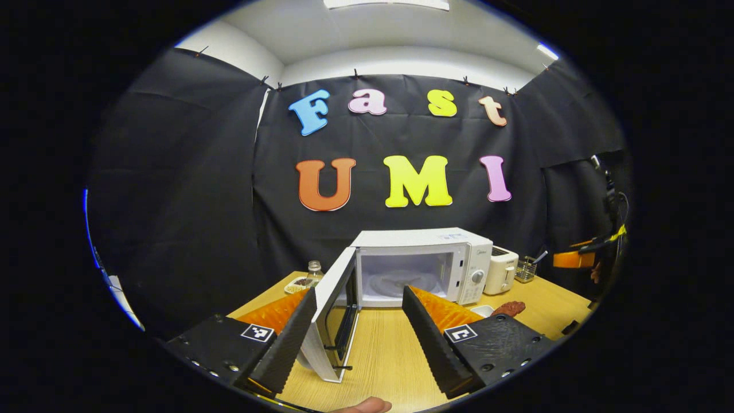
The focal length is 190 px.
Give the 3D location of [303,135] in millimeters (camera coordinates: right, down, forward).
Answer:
(-334, -457, 884)

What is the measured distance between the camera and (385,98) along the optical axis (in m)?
0.887

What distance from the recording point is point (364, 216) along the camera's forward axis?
2.814 feet

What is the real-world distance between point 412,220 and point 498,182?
0.550m

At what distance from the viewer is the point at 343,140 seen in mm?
891

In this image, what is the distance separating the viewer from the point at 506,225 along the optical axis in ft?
2.546

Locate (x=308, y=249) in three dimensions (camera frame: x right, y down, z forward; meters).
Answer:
(-0.275, 0.221, 0.838)

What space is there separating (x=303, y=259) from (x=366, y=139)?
76.5cm

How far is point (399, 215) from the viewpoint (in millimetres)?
862

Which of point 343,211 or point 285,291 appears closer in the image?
point 285,291

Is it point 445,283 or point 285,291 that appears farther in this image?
point 285,291

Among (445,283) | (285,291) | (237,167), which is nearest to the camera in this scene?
(445,283)

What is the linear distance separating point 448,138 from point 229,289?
142.2 cm

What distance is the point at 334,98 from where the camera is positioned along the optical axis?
899 millimetres

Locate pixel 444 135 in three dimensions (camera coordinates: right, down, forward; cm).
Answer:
(43.3, -45.9, 86.3)

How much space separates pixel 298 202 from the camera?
84.6 centimetres

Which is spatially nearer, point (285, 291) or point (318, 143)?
point (285, 291)

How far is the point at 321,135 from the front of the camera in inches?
35.05

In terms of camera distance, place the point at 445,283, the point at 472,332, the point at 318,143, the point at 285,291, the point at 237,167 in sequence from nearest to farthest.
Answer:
the point at 472,332
the point at 445,283
the point at 285,291
the point at 237,167
the point at 318,143

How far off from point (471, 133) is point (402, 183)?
55.1 centimetres

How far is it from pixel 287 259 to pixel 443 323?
91.6cm

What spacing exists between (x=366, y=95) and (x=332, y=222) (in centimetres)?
85.4

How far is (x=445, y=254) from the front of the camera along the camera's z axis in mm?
487
